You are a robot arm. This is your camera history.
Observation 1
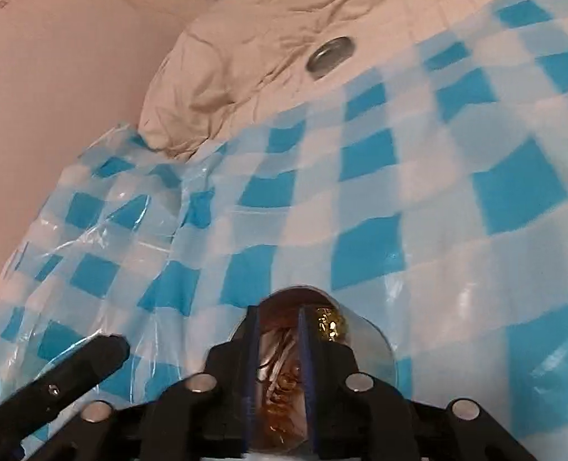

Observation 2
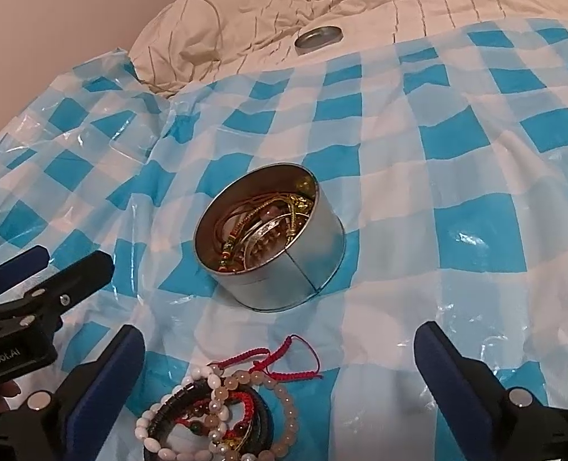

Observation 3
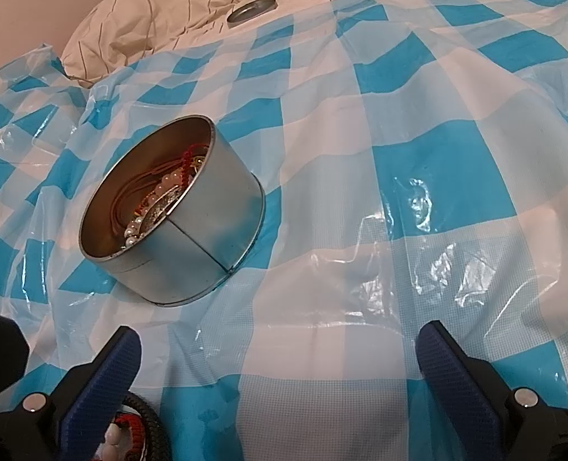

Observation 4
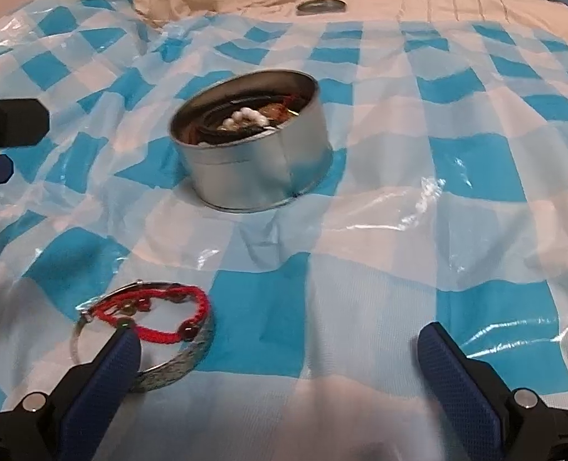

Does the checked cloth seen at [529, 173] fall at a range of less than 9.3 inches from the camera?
yes
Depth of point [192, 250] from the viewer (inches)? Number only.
7.1
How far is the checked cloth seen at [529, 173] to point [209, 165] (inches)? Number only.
7.3
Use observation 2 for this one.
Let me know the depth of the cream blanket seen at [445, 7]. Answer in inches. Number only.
20.3
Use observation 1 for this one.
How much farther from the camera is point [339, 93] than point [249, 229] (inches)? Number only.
4.3
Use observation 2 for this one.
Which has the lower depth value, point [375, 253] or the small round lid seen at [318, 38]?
point [375, 253]
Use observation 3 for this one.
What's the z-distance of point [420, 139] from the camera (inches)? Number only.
5.9
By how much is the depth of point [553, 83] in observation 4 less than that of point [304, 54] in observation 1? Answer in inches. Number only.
16.3
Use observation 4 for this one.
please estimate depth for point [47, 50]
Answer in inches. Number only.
13.4
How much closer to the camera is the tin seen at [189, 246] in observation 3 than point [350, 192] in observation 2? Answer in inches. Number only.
4.8
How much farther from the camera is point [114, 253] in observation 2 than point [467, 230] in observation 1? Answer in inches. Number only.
5.4
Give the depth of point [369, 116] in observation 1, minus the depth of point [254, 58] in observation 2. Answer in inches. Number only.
-13.0
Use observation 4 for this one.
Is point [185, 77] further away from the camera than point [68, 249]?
yes
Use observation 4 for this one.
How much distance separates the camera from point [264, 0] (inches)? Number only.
27.5
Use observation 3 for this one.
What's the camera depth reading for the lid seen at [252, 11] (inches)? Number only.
21.6
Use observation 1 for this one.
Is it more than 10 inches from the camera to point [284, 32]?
yes
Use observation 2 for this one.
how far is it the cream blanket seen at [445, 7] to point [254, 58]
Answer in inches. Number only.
16.6
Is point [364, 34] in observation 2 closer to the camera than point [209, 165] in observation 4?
no
